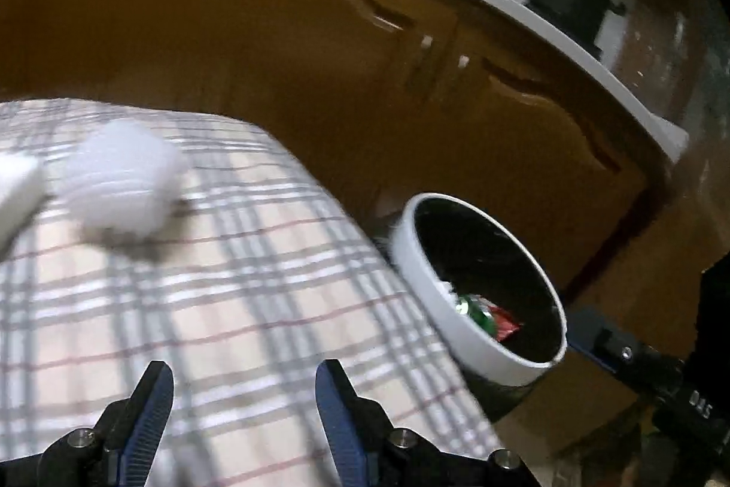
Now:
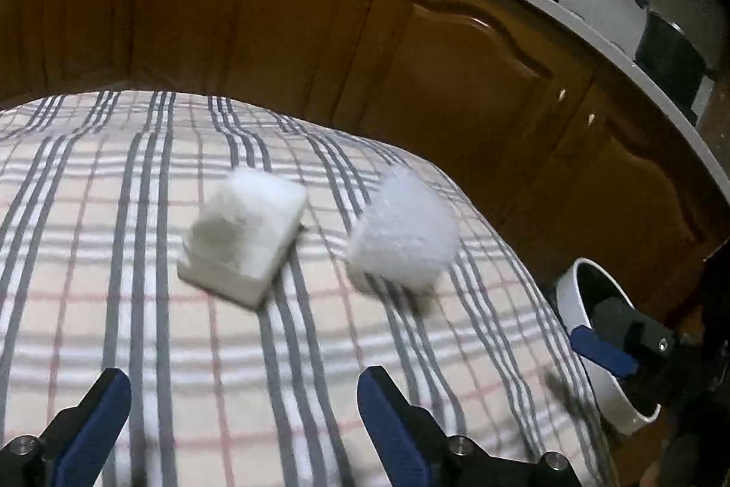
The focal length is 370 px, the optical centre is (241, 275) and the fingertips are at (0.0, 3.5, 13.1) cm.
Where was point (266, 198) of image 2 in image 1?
[0, 174]
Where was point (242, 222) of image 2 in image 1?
out of view
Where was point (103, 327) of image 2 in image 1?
out of view
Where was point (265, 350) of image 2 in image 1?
out of view
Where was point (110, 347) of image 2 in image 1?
out of view
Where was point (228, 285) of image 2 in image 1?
out of view
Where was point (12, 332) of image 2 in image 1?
out of view
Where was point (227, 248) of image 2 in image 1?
out of view
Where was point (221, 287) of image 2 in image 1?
out of view
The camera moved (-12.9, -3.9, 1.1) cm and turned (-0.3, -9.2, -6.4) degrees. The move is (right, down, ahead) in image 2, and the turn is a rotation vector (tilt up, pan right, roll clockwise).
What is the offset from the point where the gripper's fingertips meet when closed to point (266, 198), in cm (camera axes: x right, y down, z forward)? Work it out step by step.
Match in image 1: (0, 174)
Lens distortion: too large to triangulate
Depth by eye: about 20.6 cm
Right of the camera = (x - centre x) * depth / focal length = (266 - 241) * 20.6 / 370 = 1.4 cm
Down from the camera = (y - centre y) * depth / focal length = (198 - 275) * 20.6 / 370 = -4.3 cm
Offset = (right, down, depth) - fingertips = (1.4, -4.3, 20.6) - (0.0, 3.5, 13.1) = (1.4, -7.8, 7.5) cm
Is that point where the fingertips would close? no
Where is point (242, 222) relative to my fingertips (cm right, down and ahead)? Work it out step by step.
Match in image 1: out of view, so can't triangulate
Depth by eye: about 19.4 cm
Right of the camera = (x - centre x) * depth / focal length = (242 - 241) * 19.4 / 370 = 0.1 cm
Down from the camera = (y - centre y) * depth / focal length = (222 - 275) * 19.4 / 370 = -2.8 cm
Offset = (right, down, depth) - fingertips = (0.1, -2.8, 19.4) - (0.0, 3.5, 13.1) = (0.1, -6.3, 6.3) cm
Is that point where the fingertips would close? no
